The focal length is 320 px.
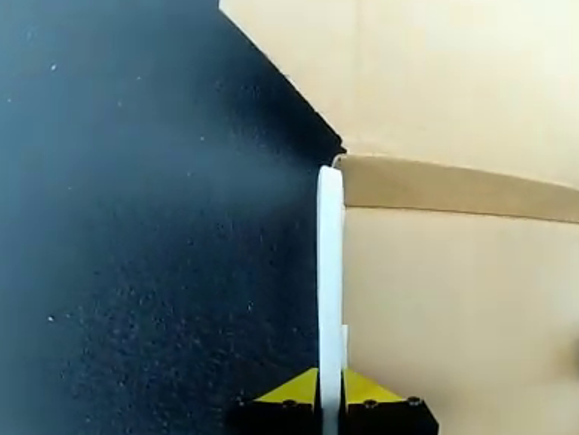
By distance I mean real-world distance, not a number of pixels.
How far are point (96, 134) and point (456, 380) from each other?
19.3 cm

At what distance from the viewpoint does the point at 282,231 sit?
118mm

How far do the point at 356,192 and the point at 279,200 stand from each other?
0.029 m

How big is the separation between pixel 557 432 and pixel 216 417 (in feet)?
0.599

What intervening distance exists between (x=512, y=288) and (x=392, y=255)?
0.062m

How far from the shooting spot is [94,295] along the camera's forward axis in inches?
4.30

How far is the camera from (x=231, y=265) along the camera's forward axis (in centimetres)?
11.5

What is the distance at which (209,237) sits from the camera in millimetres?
117

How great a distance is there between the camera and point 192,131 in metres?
0.126

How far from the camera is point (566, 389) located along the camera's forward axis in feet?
0.334

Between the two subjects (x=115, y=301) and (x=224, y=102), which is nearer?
(x=115, y=301)

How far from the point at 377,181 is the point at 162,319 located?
0.096 m

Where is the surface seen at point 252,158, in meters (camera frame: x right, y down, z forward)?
(-0.015, -0.024, 0.124)

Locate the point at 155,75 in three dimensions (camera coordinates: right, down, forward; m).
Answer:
(-0.067, -0.070, 0.133)

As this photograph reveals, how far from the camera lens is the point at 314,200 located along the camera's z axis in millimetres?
121

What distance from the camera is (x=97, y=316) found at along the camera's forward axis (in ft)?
0.353

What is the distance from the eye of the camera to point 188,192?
120 mm

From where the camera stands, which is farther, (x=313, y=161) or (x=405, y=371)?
(x=313, y=161)

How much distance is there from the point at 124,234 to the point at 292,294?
72 mm

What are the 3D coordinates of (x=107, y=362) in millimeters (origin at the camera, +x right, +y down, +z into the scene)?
(-77, 55, 103)
